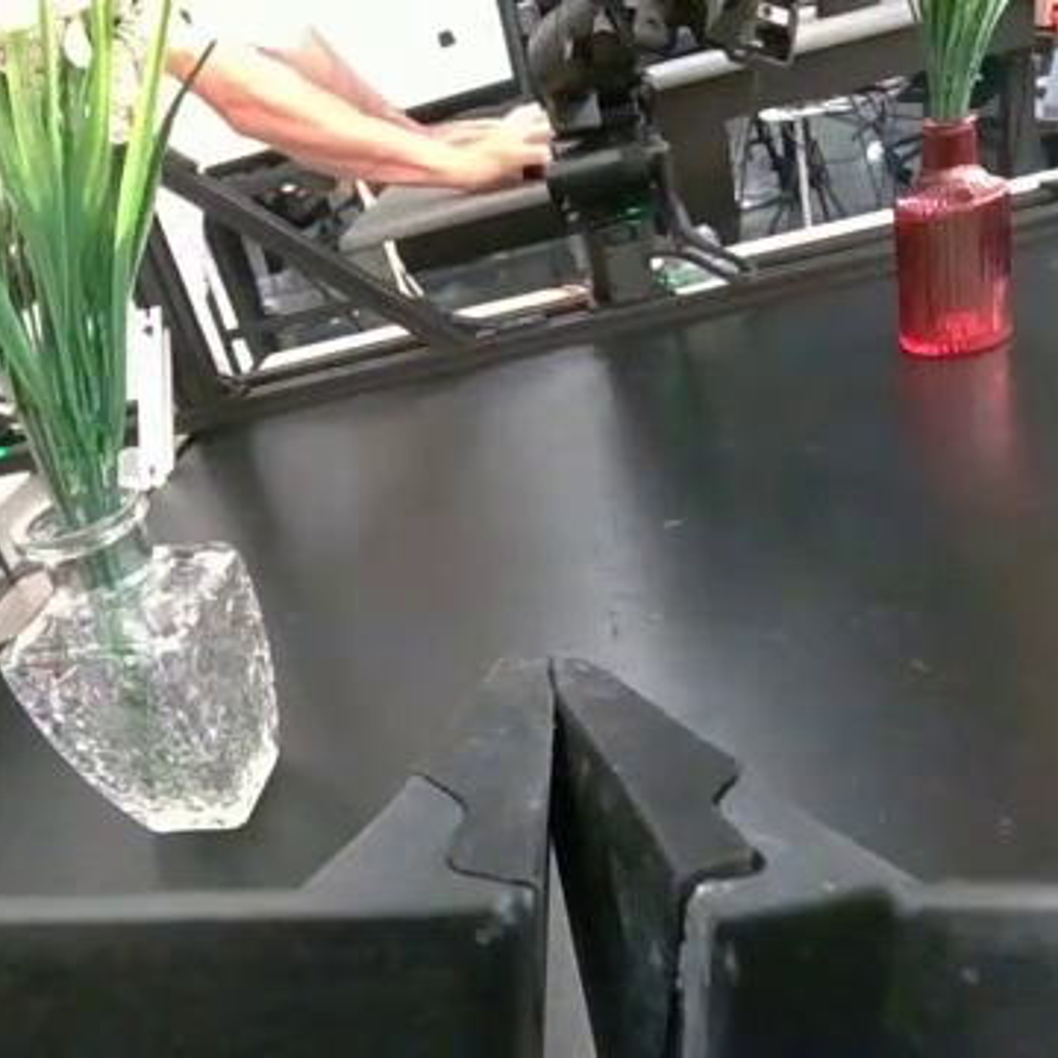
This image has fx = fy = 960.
For the red vase at (953, 210) to get to the small vase at (136, 662), it must be dragged across the image to the left.
Vertical direction of the red vase at (953, 210) from the small vase at (136, 662) in the frame: up
the depth move for the red vase at (953, 210) to reach the small vase at (136, 662), relative to the camera, is closer
